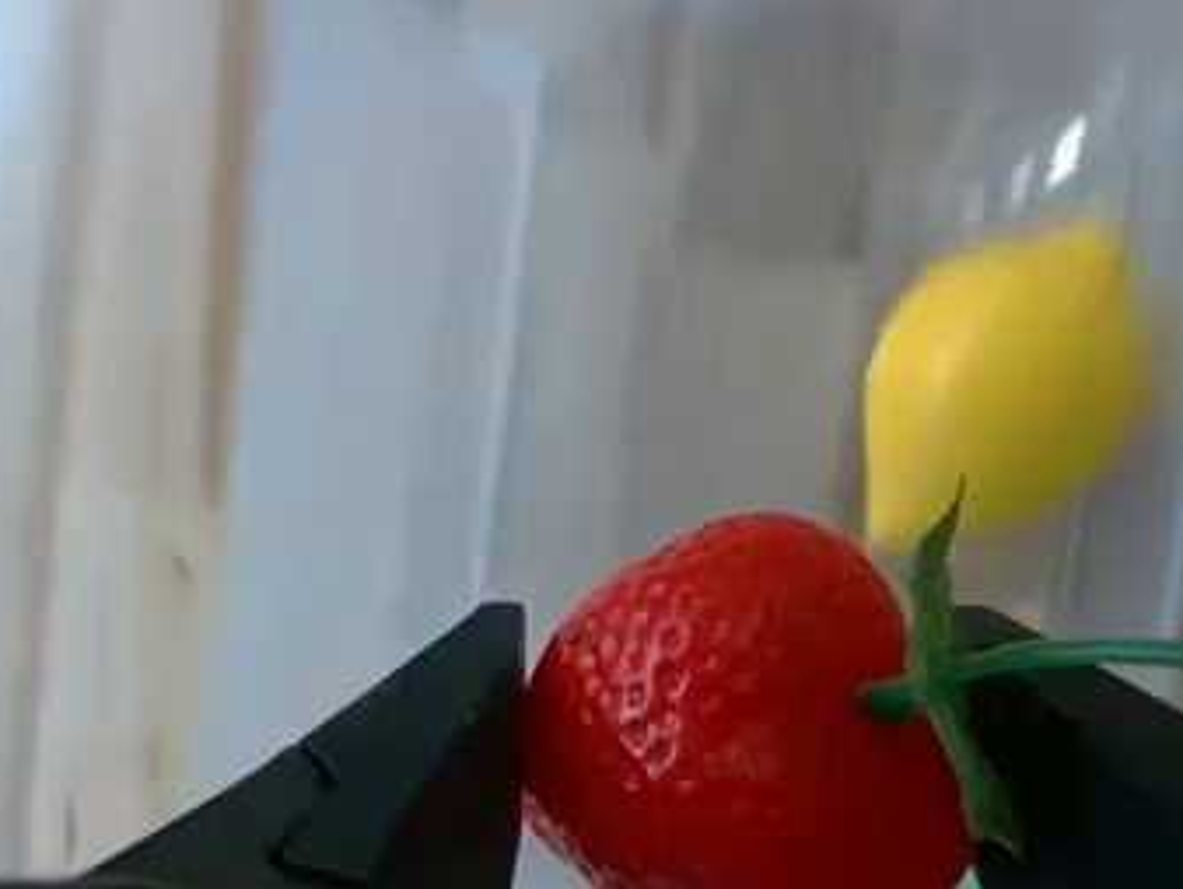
Can I get the width of the yellow lemon at (1009, 372)? -> Probably around 46 millimeters.
Give me the depth of the yellow lemon at (1009, 372). -> 178 millimeters from the camera.
